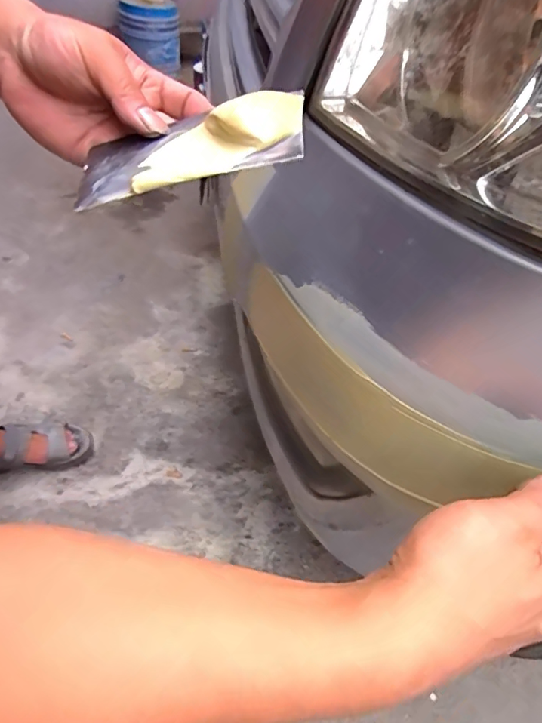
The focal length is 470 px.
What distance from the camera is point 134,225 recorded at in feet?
5.24

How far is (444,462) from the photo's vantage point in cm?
28.5

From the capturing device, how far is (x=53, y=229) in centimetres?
156.1

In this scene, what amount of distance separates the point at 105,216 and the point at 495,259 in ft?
5.17

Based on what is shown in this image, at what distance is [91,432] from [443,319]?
948 mm

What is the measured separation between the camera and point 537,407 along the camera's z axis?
0.773 ft

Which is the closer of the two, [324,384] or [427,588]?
[427,588]

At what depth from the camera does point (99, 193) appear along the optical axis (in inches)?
10.28

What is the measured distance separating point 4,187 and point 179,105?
165.2 centimetres

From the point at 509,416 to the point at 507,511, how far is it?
62 millimetres

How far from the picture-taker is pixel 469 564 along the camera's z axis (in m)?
0.19

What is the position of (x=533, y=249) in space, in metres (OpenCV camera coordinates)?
(0.124, -0.053, 0.221)

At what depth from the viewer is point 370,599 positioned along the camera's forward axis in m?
0.19

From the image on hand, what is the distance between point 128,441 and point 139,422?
58 mm

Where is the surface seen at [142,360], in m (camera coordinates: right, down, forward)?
(-0.339, -0.003, 1.236)

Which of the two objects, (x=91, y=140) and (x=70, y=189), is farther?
(x=70, y=189)

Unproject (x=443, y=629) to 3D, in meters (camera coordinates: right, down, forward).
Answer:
(0.066, 0.103, 0.180)

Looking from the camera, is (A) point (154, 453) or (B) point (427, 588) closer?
(B) point (427, 588)

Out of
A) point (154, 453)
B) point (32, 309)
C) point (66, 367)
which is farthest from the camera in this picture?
point (32, 309)

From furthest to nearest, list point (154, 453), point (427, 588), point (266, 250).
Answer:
point (154, 453)
point (266, 250)
point (427, 588)

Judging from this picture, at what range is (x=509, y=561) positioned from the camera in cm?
18.9

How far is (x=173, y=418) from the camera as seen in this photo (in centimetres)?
109.9

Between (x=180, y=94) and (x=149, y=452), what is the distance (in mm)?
844
